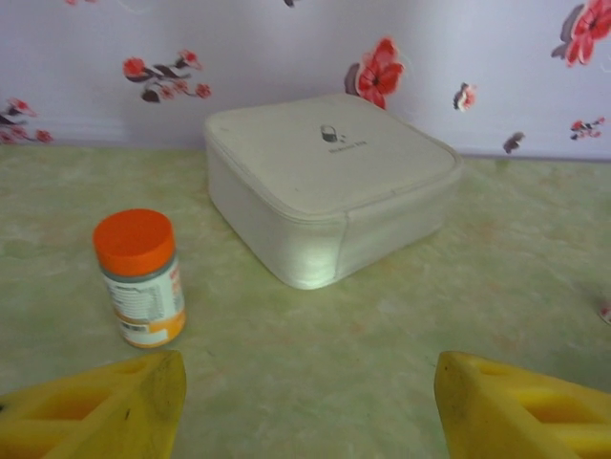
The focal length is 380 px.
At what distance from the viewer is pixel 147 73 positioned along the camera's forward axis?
512 mm

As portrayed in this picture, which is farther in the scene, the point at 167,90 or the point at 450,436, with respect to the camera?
the point at 167,90

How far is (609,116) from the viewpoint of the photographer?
2.179 feet

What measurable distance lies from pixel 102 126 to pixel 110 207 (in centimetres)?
18.1

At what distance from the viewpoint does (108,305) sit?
335 mm

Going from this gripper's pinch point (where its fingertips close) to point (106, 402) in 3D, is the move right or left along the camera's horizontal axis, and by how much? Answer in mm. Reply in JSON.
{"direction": "left", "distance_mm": 37}

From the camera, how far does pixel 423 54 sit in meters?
0.55

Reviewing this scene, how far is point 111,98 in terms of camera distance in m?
0.53

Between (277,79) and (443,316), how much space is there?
15.39 inches

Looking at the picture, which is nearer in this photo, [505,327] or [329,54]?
[505,327]

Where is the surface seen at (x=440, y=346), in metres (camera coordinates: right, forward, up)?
(0.124, 0.343, -0.108)

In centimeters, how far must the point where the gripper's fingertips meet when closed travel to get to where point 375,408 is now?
23.2

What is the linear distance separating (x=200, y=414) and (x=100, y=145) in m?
0.46

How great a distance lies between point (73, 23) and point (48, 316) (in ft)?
1.21

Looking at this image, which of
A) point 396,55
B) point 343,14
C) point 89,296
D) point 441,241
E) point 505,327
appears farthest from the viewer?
point 396,55

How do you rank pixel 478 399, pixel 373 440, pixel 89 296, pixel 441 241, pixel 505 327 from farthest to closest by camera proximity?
pixel 441 241
pixel 505 327
pixel 89 296
pixel 373 440
pixel 478 399

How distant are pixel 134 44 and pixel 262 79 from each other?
0.17 meters

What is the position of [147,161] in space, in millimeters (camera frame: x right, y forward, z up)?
(-221, 523, 95)

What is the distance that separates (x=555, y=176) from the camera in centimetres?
63.7

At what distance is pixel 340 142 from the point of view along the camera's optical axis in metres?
0.43

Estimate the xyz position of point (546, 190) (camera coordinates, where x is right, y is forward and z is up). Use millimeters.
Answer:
(386, 595, 61)

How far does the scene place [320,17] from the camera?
50.0cm

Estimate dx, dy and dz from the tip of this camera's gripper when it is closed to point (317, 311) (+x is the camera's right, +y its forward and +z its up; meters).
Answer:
(0.010, 0.263, -0.048)

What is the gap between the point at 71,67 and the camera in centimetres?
49.4

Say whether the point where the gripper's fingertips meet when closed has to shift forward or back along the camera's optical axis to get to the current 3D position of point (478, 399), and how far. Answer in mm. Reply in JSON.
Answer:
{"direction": "back", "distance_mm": 22}

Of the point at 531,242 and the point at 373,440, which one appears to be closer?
the point at 373,440

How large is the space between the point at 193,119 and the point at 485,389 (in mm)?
564
